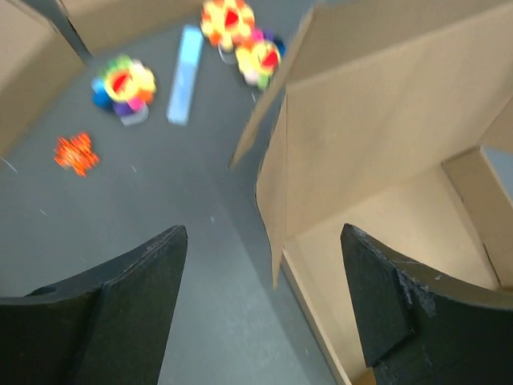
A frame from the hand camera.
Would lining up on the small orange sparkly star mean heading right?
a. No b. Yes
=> a.
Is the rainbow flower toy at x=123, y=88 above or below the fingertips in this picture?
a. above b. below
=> a.
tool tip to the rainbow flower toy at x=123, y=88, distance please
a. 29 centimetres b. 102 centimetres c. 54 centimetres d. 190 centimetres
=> a.
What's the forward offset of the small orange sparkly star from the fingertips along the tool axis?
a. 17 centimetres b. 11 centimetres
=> a.
